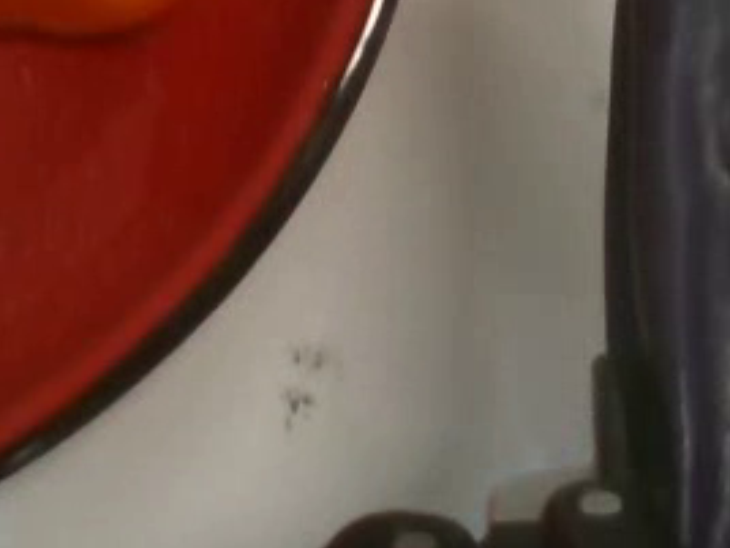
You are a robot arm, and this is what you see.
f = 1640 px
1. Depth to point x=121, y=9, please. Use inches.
10.1 inches
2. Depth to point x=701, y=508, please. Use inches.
6.2 inches
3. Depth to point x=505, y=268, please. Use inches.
10.5 inches
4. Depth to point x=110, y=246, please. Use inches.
10.5 inches
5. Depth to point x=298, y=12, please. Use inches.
10.0 inches
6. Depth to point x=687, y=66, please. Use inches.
6.5 inches
